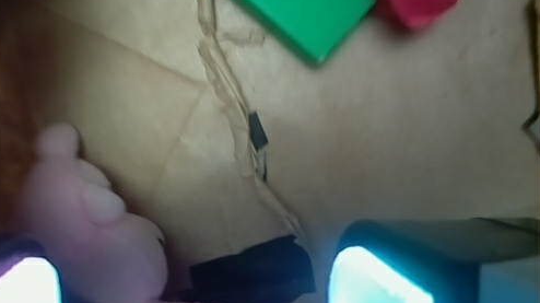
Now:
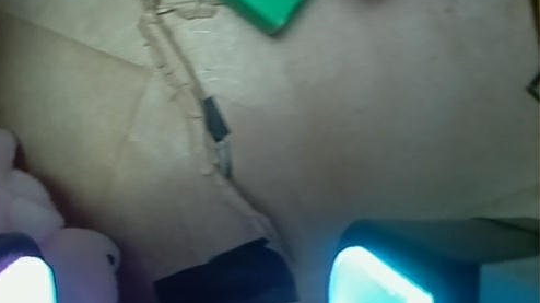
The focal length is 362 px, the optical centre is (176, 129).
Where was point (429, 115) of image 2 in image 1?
[437, 142]
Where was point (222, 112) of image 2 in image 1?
[263, 125]
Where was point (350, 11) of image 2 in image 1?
[378, 50]
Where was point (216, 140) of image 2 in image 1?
[256, 149]
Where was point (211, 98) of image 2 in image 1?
[255, 114]
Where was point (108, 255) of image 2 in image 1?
[159, 239]
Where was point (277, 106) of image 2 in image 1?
[310, 125]
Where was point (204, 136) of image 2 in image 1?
[248, 144]
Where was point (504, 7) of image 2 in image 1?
[507, 57]
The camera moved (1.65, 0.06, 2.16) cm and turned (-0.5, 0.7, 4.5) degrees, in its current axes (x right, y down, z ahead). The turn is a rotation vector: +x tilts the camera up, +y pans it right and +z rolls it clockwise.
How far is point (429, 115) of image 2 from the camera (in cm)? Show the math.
In image 1: (437, 142)
Lens distortion: too large to triangulate
Depth by eye ~ 10.5 cm
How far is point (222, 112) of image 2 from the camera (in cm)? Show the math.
In image 1: (263, 125)
Lens distortion: small
With the camera's turn undone = (263, 125) rotated by (0.5, -0.7, -4.5) degrees = (258, 115)
Disparity in x = 258 - 222 = 36 px
Pixels from centre = 258 - 176 = 82 px
Depth = (focal length * move right - pixels from centre * move ahead) / disparity = (362 * 1.65 - 82 * 2.16) / 36 = (597.3 - 177.12) / 36 = 420.18 / 36 = 11.7 cm
